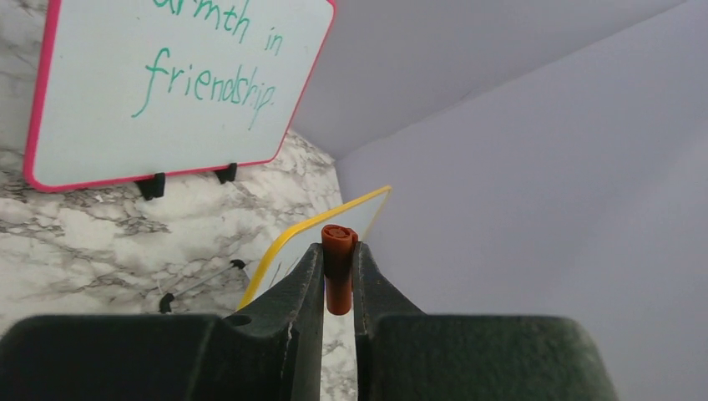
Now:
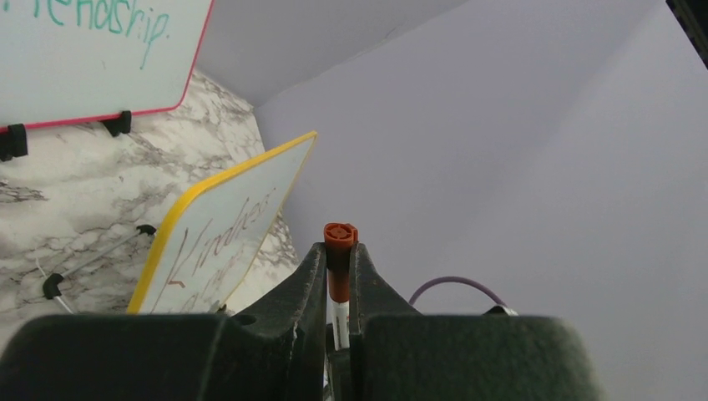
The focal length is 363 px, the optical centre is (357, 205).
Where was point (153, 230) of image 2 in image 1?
[243, 265]
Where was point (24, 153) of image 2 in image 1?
[161, 194]
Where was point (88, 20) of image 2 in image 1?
[218, 95]
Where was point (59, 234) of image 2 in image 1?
[175, 261]
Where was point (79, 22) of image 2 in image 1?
[212, 97]
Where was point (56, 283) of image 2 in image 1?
[169, 301]
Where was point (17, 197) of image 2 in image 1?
[151, 229]
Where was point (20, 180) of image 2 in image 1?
[155, 216]
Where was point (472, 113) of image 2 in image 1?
[549, 172]
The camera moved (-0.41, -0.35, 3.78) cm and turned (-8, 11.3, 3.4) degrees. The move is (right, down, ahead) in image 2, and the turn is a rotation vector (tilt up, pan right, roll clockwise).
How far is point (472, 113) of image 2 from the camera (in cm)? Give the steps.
Match in image 1: (549, 172)
Lens distortion: small
With the camera's turn undone = (549, 172) rotated by (8, -11.3, -3.4) degrees = (465, 116)
Disparity in x = 465 - 472 = -7 px, too small to triangulate
Depth ≈ 82.8 cm
